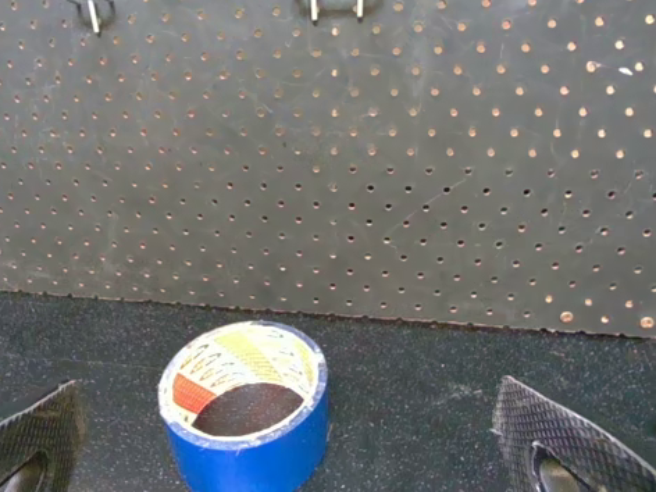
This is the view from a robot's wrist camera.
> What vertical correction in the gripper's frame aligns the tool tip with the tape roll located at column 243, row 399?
down: 0.154 meters
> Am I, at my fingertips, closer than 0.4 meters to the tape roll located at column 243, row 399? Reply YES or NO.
YES
